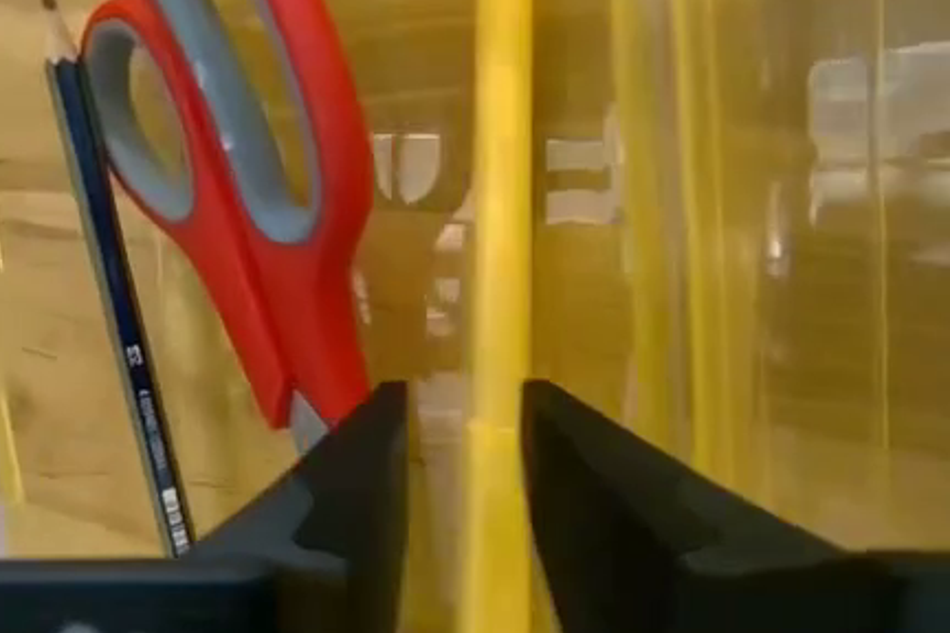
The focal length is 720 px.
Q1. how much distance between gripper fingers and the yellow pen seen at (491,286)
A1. 20 mm away.

